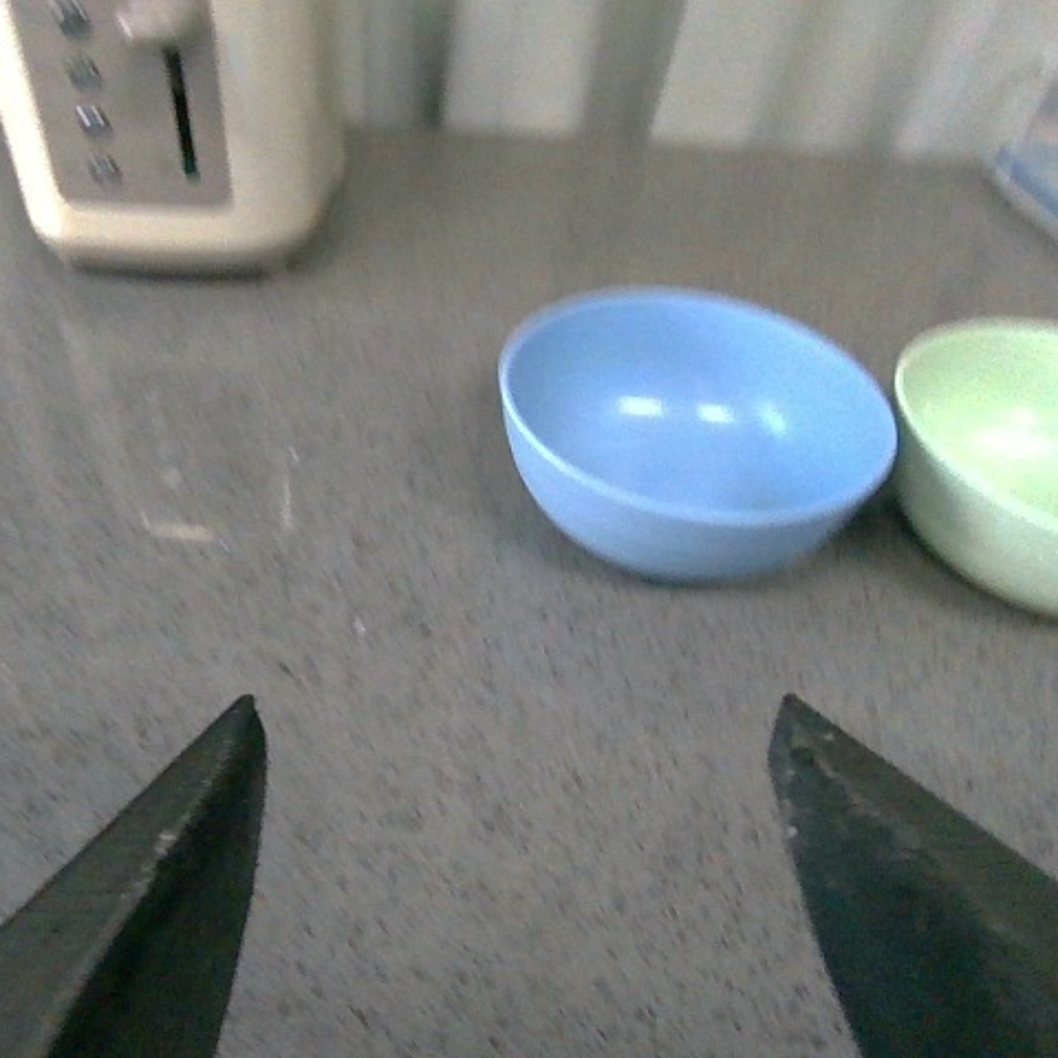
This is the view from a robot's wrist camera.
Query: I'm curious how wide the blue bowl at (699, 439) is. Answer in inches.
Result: roughly 5.1 in
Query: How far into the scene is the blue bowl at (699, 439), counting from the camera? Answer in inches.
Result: roughly 13.9 in
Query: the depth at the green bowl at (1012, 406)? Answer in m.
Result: roughly 0.359 m
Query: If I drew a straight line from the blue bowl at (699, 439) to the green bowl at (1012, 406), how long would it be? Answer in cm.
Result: roughly 13.3 cm
